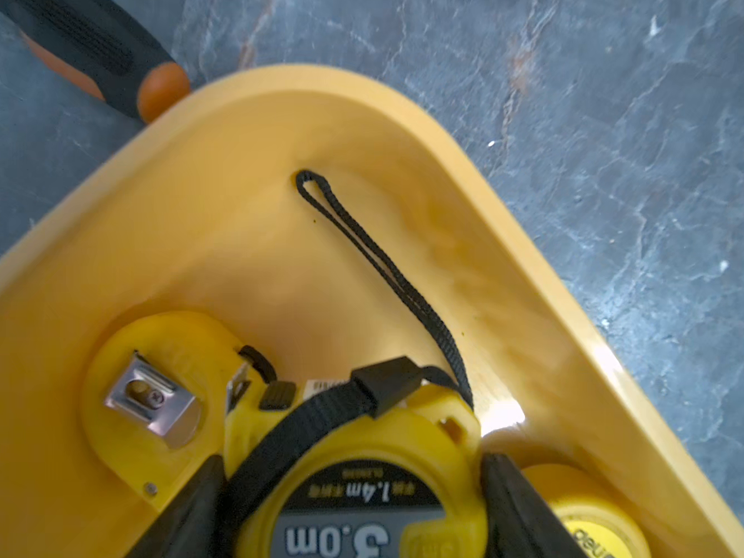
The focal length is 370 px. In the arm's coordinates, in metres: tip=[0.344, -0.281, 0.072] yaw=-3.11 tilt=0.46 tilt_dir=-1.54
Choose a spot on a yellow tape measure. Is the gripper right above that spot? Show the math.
Yellow tape measure: pixel (363, 528)
Spot straight below the gripper: (353, 480)
Error right in the image ≈ 0.002 m
Error up in the image ≈ 0.002 m
Image right, in the arm's axes = (cos(yaw), sin(yaw)) = (cos(-3.11), sin(-3.11)) = (-1.000, -0.032)
Image up, in the arm's axes = (-sin(yaw), cos(yaw)) = (0.032, -1.000)
Move = error right * image right + error up * image up = 0.002 * (-1.000, -0.032) + 0.002 * (0.032, -1.000) = (-0.002, -0.002) m
New position = tip + move = (0.344, -0.281) + (-0.002, -0.002) = (0.342, -0.283) m
Length of the move = sqrt((-0.002)^2 + (-0.002)^2) = 0.003 m
Lined up (within 0.02 m)? 0.003 < 0.02, so yes
